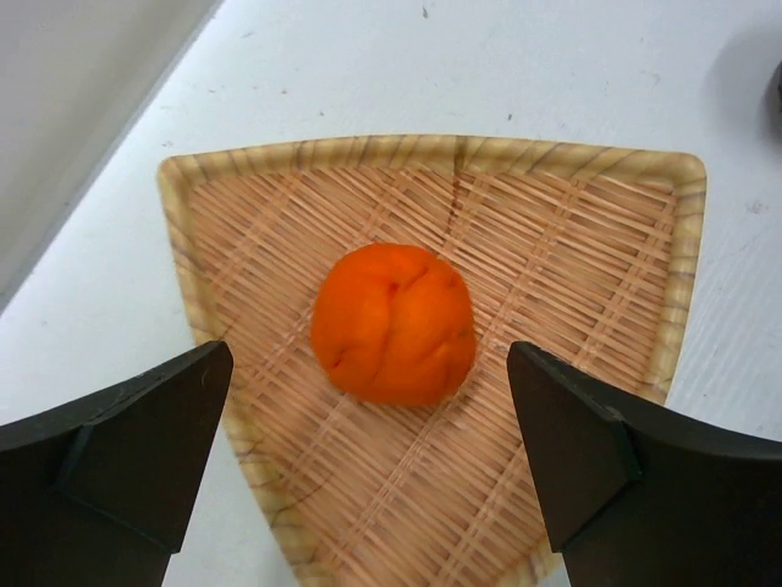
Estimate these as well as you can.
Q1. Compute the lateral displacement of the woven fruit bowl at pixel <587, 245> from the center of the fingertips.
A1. right: 9.4 cm

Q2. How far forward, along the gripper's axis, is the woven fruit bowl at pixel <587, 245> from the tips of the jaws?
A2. 6.8 cm

